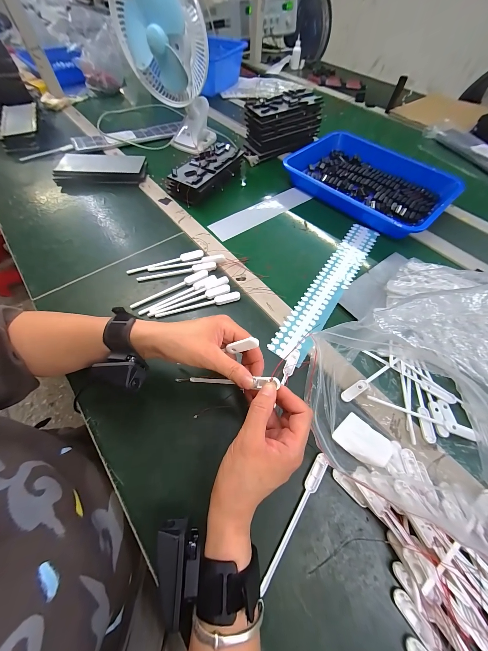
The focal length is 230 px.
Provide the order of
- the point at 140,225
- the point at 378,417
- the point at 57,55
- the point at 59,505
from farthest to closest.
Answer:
the point at 57,55 > the point at 140,225 > the point at 378,417 > the point at 59,505

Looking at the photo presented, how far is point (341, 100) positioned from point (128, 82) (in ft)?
2.780

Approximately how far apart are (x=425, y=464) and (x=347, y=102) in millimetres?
1210

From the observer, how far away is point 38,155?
620mm

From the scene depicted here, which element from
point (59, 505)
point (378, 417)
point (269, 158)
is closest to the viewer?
point (59, 505)

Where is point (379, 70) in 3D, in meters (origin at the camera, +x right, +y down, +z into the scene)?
(0.913, -1.710, 1.543)

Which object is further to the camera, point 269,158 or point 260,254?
point 269,158

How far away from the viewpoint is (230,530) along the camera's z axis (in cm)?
19.3

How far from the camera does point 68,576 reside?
0.207 meters

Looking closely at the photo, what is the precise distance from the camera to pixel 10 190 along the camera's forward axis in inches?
21.72

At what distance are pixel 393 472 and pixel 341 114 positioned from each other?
42.83 inches

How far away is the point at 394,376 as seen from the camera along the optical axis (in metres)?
0.344

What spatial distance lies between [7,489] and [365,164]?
886mm

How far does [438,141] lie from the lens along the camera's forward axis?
71.8 centimetres

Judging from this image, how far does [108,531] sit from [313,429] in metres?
0.282

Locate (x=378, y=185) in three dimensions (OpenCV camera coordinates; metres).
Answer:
(0.334, -0.348, 0.571)

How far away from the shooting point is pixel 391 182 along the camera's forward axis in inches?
22.71

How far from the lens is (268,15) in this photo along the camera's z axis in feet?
3.419

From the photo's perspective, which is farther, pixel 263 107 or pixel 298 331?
pixel 263 107

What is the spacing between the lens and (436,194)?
22.02 inches

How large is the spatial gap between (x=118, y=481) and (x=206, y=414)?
123 mm

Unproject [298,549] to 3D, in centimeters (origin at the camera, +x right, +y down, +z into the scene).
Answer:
(5.8, 23.8, 24.5)

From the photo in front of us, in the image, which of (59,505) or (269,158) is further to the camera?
(269,158)
